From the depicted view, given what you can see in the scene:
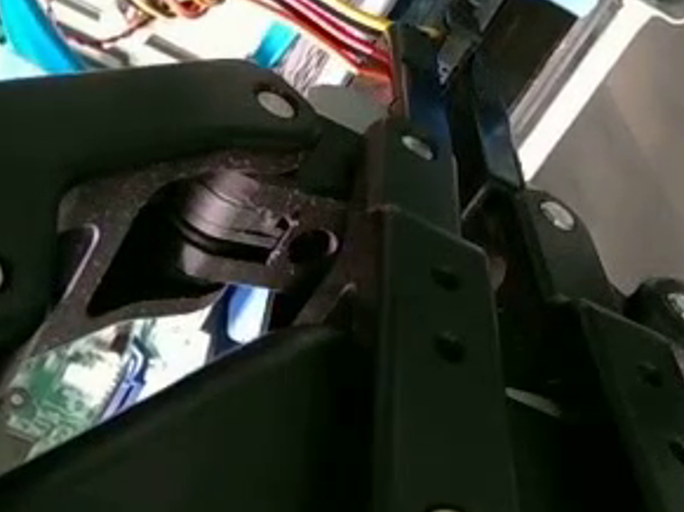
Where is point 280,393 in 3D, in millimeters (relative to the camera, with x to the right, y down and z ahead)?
(-5, 12, 83)

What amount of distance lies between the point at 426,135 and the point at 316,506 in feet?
0.195

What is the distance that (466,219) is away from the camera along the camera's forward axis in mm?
130

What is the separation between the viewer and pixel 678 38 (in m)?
0.260

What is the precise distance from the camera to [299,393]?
0.084 meters

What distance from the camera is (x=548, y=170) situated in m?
0.316

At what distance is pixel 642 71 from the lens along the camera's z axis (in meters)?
0.276

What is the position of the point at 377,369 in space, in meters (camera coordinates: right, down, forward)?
(0.003, 0.010, 0.080)

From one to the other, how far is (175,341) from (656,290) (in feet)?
0.923

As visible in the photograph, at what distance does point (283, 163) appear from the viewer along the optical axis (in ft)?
0.355

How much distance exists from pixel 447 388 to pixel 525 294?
36 mm

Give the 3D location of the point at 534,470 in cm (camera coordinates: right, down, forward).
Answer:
(1.8, 2.0, 8.7)

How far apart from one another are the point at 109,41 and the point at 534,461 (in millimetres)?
259

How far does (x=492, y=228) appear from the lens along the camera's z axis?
126 millimetres

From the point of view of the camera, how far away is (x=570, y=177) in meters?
0.298

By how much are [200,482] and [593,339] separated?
0.148 ft

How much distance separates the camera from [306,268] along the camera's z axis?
11.6 cm
